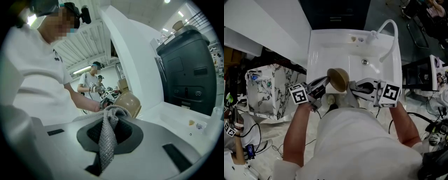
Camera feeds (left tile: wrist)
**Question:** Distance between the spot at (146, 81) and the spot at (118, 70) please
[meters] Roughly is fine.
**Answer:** about 1.95 meters

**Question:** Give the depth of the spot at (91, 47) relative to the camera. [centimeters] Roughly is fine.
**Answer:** about 179 centimeters

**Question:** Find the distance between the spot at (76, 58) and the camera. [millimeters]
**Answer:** about 2074 millimeters

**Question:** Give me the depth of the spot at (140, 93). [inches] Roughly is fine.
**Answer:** about 17 inches

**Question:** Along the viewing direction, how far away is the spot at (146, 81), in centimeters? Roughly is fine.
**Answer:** about 38 centimeters

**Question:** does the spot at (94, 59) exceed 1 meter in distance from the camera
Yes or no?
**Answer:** yes

